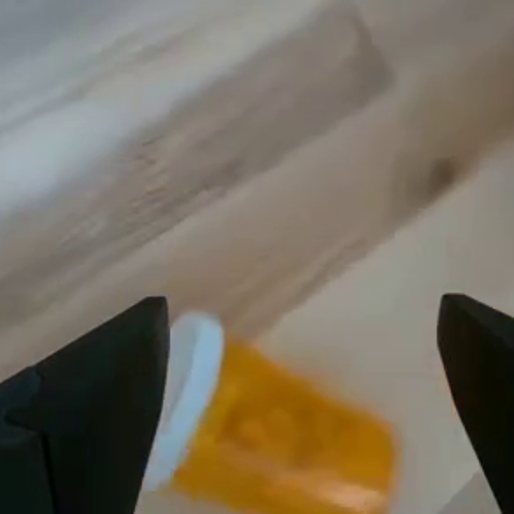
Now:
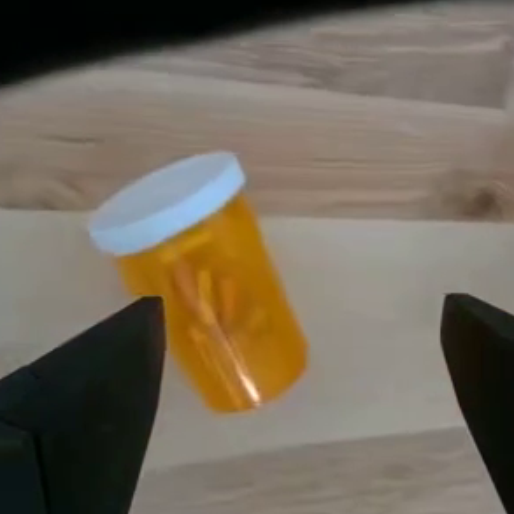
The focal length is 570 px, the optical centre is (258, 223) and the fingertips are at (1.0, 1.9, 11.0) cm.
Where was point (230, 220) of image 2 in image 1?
[235, 369]
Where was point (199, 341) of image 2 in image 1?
[275, 495]
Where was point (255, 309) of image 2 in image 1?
[317, 416]
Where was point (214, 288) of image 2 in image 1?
[268, 429]
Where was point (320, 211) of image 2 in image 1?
[309, 290]
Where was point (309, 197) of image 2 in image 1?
[293, 283]
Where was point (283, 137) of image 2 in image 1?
[231, 252]
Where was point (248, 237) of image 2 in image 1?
[260, 370]
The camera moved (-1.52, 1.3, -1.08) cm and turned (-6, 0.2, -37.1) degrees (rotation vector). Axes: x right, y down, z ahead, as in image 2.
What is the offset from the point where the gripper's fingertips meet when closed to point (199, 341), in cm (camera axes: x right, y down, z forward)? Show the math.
Same point in image 1: (275, 495)
Lens distortion: small
With the camera's turn undone = (275, 495) rotated by (6, -0.2, 37.1) degrees = (130, 386)
Disparity in x = 130 - 199 = -69 px
Pixels from centre = 130 - 258 = -128 px
Depth = (focal length * move right - pixels from centre * move ahead) / disparity = (570 * (-1.52) - (-128) * (-1.08)) / (-69) = (-866.4 - 138.24) / (-69) = -1004.64 / (-69) = 14.6 cm
Right of the camera = (x - centre x) * depth / focal length = (199 - 258) * 14.6 / 570 = -1.5 cm
Down from the camera = (y - centre y) * depth / focal length = (341 - 223) * 14.6 / 570 = 3.0 cm
From the fingertips = (right, down, depth) - fingertips = (-1.5, 3.0, 14.6) - (1.0, 1.9, 11.0) = (-2.5, 1.1, 3.6) cm
Between the fingers? no
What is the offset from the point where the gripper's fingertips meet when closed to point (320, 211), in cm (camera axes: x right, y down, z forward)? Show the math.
Same point in image 1: (309, 290)
Lens distortion: small
With the camera's turn undone = (309, 290) rotated by (6, -0.2, 37.1) degrees = (275, 250)
Disparity in x = 275 - 320 = -45 px
Pixels from centre = 275 - 258 = 17 px
Depth = (focal length * move right - pixels from centre * move ahead) / disparity = (570 * (-1.52) - 17 * (-1.08)) / (-45) = (-866.4 - (-18.36)) / (-45) = -848.04 / (-45) = 18.8 cm
Right of the camera = (x - centre x) * depth / focal length = (320 - 258) * 18.8 / 570 = 2.0 cm
Down from the camera = (y - centre y) * depth / focal length = (211 - 223) * 18.8 / 570 = -0.4 cm
From the fingertips = (right, down, depth) - fingertips = (2.0, -0.4, 18.8) - (1.0, 1.9, 11.0) = (1.0, -2.3, 7.8) cm
Between the fingers? no
